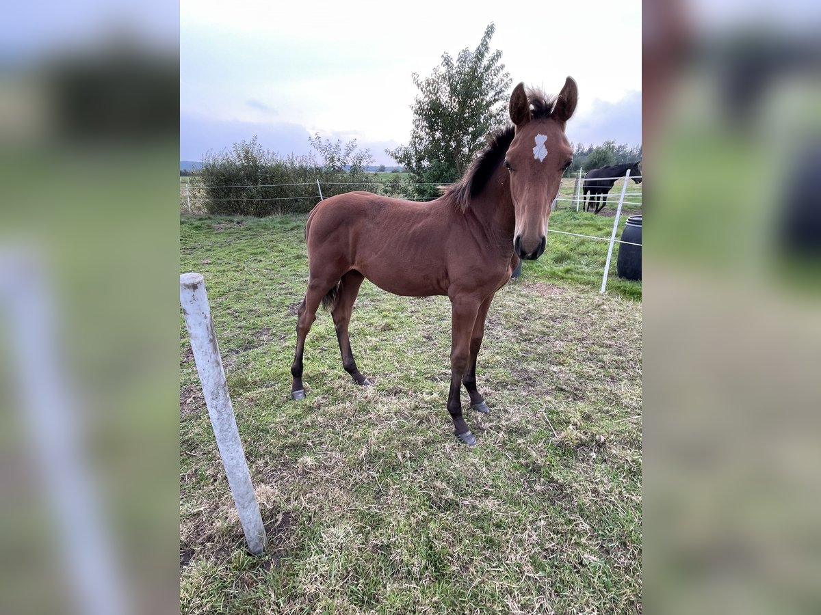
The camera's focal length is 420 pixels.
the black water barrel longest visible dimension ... 0.67 meters
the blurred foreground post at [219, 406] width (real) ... 0.08 meters
